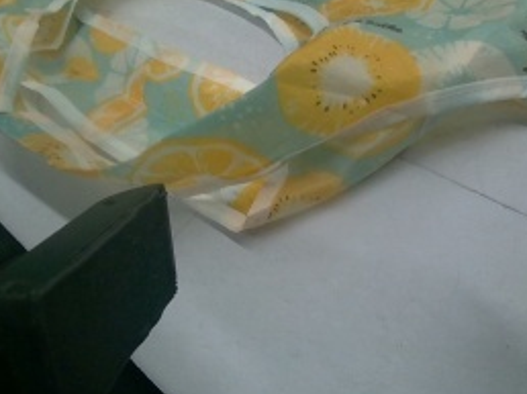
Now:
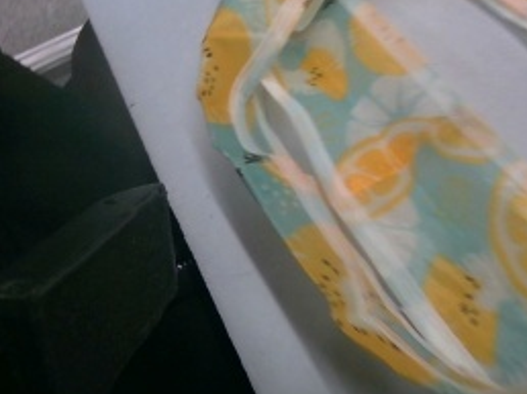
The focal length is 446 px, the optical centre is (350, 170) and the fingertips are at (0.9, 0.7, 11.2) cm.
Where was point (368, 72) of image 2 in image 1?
[106, 56]
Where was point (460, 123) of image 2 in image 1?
[159, 56]
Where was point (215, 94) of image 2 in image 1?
out of view
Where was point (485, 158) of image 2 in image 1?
[180, 71]
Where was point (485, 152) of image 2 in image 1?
[179, 67]
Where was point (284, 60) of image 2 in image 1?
[45, 69]
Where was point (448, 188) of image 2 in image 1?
[164, 100]
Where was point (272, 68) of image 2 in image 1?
[29, 73]
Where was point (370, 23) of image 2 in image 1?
[101, 25]
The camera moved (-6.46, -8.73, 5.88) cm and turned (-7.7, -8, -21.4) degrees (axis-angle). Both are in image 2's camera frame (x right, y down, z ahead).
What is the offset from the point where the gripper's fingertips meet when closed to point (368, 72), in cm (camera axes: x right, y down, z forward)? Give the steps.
Same point in image 1: (106, 56)
Lens distortion: small
Without the rotation = (106, 56) rotated by (7.7, 8, 21.4) degrees = (237, -72)
Shift in y = -72 − 72 = -144 px
Pixels from centre = -72 − 170 = -242 px
Depth = (focal length × move down − pixels from centre × move ahead) ÷ shift = (446 × (-8.73) − (-242) × 5.88) ÷ (-144) = (-3893.58 − (-1422.96)) ÷ (-144) = -2470.62 ÷ (-144) = 17.2 cm
Right of the camera = (x − centre x) × depth ÷ focal length = (368 − 350) × 17.2 ÷ 446 = 0.7 cm
Down from the camera = (y − centre y) × depth ÷ focal length = (72 − 170) × 17.2 ÷ 446 = -3.8 cm
Offset = (right, down, depth) − fingertips = (0.7, -3.8, 17.2) − (0.9, 0.7, 11.2) = (-0.2, -4.5, 6.0) cm
Is that point where the fingertips would close? no
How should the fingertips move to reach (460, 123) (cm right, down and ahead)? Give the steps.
Same point in image 1: (159, 56)
Lens distortion: small
Without the rotation = (159, 56) rotated by (7.7, 8, 21.4) degrees = (285, -55)
Shift in y = -55 − 123 = -178 px
Pixels from centre = -55 − 170 = -225 px
Depth = (focal length × move down − pixels from centre × move ahead) ÷ shift = (446 × (-8.73) − (-225) × 5.88) ÷ (-178) = (-3893.58 − (-1323)) ÷ (-178) = -2570.58 ÷ (-178) = 14.4 cm
Right of the camera = (x − centre x) × depth ÷ focal length = (460 − 350) × 14.4 ÷ 446 = 3.6 cm
Down from the camera = (y − centre y) × depth ÷ focal length = (123 − 170) × 14.4 ÷ 446 = -1.5 cm
Offset = (right, down, depth) − fingertips = (3.6, -1.5, 14.4) − (0.9, 0.7, 11.2) = (2.7, -2.2, 3.2) cm
Is that point where the fingertips would close? no
